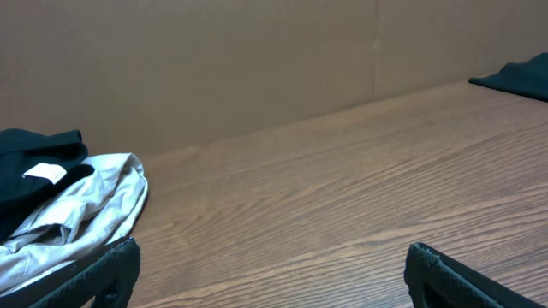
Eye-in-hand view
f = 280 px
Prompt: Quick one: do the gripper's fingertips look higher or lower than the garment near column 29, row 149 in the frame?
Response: Lower.

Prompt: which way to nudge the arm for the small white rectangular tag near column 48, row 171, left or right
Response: Left.

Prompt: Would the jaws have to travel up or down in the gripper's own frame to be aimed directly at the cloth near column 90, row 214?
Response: Down.

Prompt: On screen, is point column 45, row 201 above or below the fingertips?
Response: Above.

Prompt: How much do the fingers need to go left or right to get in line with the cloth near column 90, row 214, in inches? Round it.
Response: Left: 9 inches.

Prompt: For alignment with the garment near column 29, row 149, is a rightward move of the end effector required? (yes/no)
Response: No.

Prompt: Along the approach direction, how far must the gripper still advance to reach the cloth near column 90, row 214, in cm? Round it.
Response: ~21 centimeters.

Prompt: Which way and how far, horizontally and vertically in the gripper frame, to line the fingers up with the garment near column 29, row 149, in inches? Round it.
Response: Left: 13 inches, down: 3 inches.

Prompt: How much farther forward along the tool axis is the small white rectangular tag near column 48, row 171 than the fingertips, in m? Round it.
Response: ~0.21 meters.

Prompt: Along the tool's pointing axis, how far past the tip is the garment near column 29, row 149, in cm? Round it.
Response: ~27 centimeters.

